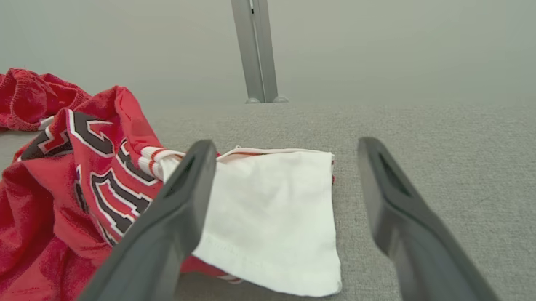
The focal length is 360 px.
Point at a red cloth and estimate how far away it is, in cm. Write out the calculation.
Pixel: (20, 97)
Edges: (25, 69), (27, 130)
Span in the image = sqrt((27 - 25)**2 + (130 - 69)**2) = 61 px
Physical span ~ 8.1 cm
Distance from the camera = focal length * physical span / span in the image = 360 * 8.1 / 61 = 47.8 cm
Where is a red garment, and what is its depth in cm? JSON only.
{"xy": [78, 188], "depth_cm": 23.2}
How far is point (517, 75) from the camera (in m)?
0.692
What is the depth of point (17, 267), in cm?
25.1
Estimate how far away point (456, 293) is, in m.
0.062
